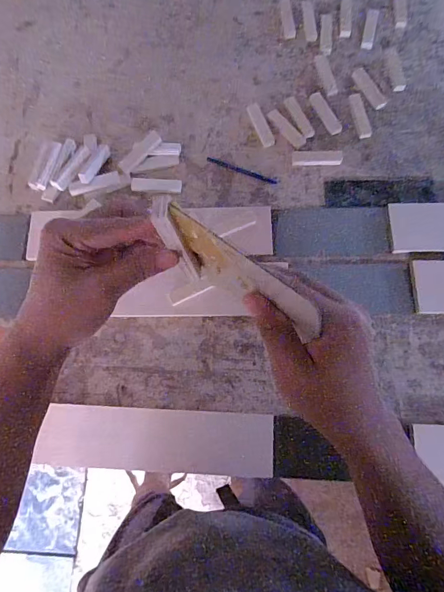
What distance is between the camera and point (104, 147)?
2.220ft

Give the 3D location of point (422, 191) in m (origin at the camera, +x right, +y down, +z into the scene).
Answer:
(0.351, -0.183, 0.652)

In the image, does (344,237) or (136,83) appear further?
(136,83)

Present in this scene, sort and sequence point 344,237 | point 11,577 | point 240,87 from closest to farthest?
point 344,237 < point 240,87 < point 11,577

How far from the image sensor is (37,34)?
76.5cm

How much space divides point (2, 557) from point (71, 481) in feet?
0.972

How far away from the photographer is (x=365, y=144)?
26.85 inches

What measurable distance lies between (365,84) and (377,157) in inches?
6.47

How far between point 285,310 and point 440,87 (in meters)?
0.541

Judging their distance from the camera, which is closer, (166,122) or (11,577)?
(166,122)

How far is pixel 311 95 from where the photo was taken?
709 mm

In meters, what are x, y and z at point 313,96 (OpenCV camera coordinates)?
(0.173, -0.379, 0.708)

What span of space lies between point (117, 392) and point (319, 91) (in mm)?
658

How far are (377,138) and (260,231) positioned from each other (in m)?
0.286

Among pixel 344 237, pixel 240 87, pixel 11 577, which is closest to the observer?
pixel 344 237

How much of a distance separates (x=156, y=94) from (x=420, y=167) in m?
0.509

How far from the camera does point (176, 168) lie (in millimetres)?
680

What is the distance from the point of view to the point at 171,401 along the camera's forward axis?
22.92 inches

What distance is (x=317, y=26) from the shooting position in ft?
2.452

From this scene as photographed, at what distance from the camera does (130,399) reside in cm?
58.6

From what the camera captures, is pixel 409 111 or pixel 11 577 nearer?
pixel 409 111

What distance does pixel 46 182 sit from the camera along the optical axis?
650 mm

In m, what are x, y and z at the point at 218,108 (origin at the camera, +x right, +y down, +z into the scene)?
(-0.006, -0.357, 0.707)
